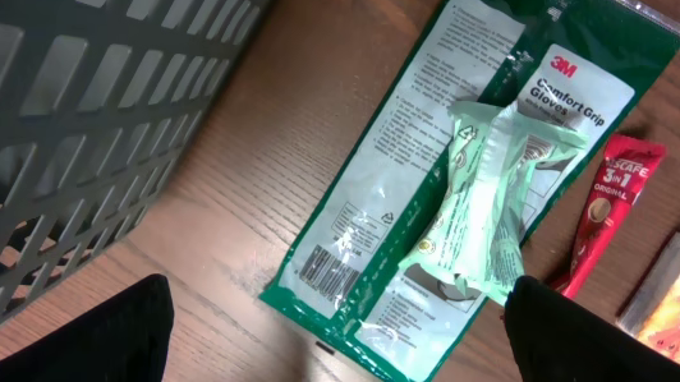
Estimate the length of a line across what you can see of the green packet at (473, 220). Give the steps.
Physical span ≈ 11.6 cm
Opposite edges: (443, 284), (523, 116)
Span in pixels = sqrt((523 - 443)^2 + (284 - 116)^2) = 186 px
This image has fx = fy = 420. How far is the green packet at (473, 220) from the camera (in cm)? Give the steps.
Depth = focal length * physical span / span in pixels = 420 * 11.6 / 186 = 26.2 cm
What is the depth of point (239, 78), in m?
0.30
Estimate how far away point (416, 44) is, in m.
0.28
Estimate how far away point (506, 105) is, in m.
0.26
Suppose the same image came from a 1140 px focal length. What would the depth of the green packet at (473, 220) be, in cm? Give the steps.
Depth = focal length * physical span / span in pixels = 1140 * 11.6 / 186 = 71.1 cm
